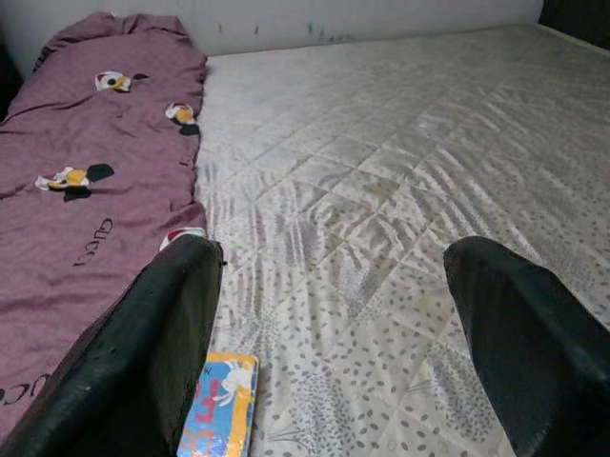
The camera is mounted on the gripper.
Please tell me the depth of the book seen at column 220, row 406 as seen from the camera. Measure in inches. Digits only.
15.7

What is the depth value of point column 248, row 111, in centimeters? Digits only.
94.7

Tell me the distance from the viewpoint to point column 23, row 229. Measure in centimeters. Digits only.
63.1

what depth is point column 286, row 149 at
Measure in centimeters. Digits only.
81.1

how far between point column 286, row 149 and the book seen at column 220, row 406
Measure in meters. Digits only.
0.538

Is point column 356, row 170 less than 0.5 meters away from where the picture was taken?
No

